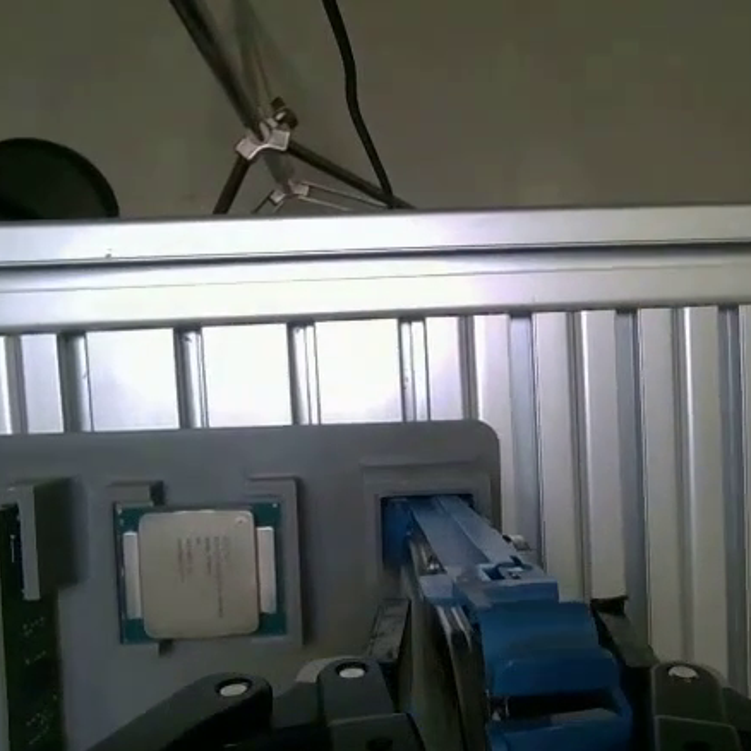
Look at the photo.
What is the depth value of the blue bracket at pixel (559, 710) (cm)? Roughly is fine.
11 centimeters.
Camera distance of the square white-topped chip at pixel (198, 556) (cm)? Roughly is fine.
22 centimeters.
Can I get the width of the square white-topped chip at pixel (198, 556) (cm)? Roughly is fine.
4 centimeters.
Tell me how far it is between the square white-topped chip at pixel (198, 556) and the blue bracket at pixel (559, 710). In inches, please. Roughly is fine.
6 inches.
